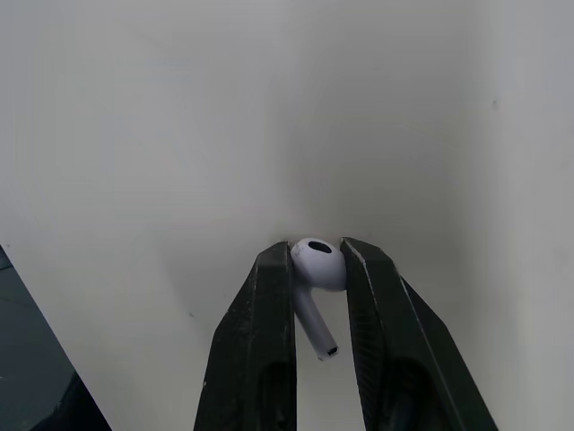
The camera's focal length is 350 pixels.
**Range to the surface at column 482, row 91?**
From where the picture was taken, the surface at column 482, row 91 is about 85 mm away.

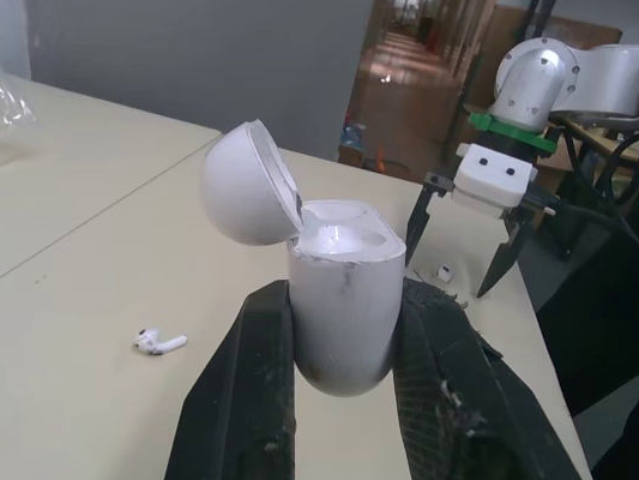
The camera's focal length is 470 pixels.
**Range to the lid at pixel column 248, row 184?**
From where the picture was taken, the lid at pixel column 248, row 184 is about 75 mm away.

